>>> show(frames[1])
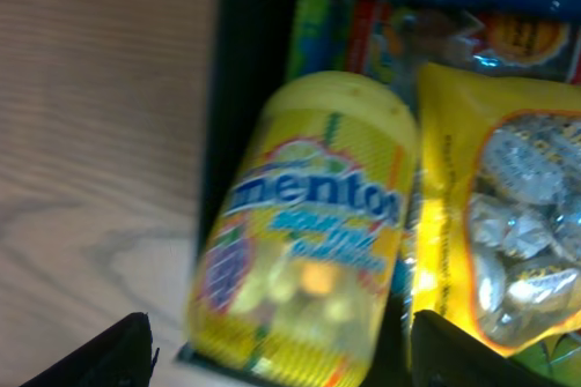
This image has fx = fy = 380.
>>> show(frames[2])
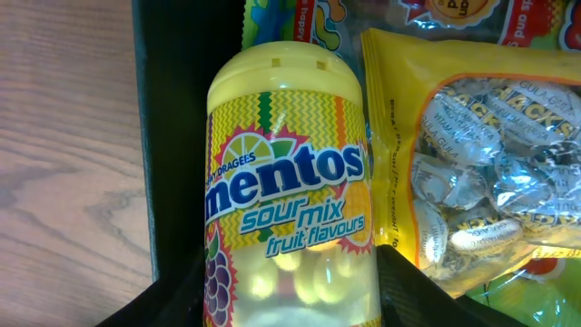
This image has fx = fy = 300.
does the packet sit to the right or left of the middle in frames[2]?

Right

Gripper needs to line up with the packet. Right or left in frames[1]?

Right

